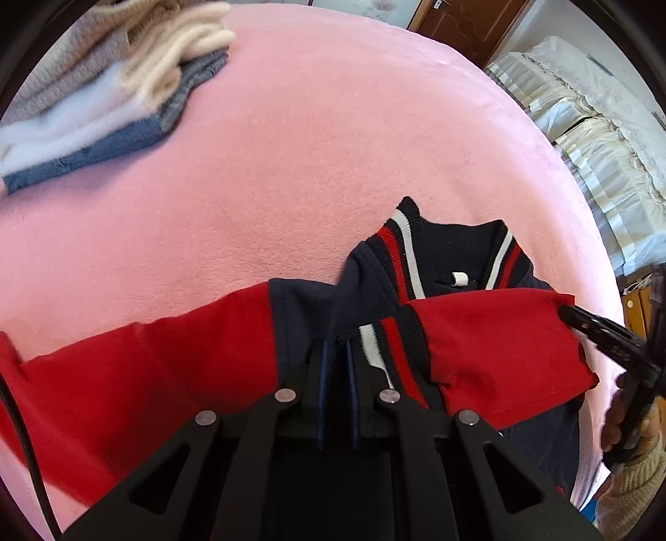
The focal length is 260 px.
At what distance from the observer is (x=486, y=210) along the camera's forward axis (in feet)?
0.682

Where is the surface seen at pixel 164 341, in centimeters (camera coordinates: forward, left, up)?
(9.8, 7.7, -2.7)

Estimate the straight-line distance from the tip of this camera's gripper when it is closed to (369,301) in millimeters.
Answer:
32

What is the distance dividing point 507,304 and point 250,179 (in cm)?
20.1

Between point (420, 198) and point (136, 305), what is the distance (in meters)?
0.207

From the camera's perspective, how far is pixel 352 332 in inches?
4.83

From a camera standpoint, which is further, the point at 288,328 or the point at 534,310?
the point at 534,310

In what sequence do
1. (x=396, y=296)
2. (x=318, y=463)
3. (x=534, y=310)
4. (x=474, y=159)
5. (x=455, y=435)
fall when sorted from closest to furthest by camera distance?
(x=455, y=435) < (x=318, y=463) < (x=396, y=296) < (x=534, y=310) < (x=474, y=159)

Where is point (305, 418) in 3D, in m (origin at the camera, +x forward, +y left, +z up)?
(0.070, 0.008, -0.042)

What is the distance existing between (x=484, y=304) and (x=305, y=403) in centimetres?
13.4

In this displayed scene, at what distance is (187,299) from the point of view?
0.117 meters

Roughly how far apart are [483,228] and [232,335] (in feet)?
0.643

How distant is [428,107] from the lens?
269mm

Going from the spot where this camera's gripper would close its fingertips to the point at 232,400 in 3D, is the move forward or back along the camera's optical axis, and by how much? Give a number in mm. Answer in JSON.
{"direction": "back", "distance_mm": 33}

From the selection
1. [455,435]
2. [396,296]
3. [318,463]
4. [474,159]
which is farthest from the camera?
[474,159]

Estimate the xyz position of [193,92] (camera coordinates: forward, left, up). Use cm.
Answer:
(19.3, 15.2, 20.9)

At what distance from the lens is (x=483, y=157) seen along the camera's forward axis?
25.0 centimetres

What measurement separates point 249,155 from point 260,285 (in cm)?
10.9

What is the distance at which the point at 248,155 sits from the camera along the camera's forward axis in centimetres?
16.5

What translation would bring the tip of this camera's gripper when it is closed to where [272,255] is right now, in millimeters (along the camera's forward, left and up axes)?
(7, 32, 50)

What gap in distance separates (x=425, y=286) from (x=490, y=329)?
0.058 meters

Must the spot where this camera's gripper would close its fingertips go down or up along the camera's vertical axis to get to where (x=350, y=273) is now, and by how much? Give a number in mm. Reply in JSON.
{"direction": "up", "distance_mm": 39}

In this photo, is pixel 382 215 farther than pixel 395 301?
Yes

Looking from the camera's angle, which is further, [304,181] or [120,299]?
[304,181]

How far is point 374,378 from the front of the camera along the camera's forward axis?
0.089m

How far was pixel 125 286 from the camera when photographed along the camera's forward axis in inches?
4.32

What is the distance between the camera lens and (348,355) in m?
0.105
